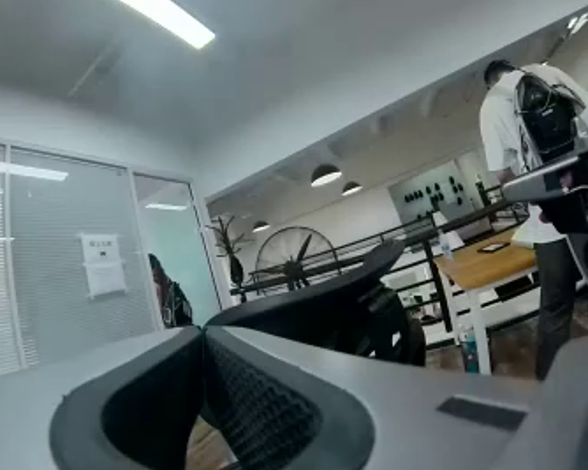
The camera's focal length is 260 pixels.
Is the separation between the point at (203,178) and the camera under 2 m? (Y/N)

N

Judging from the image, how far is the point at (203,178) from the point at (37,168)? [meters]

1.88 m

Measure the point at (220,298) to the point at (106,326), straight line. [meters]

1.27 m

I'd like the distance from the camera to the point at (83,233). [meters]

1.39 m

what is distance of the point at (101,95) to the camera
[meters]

1.71 m

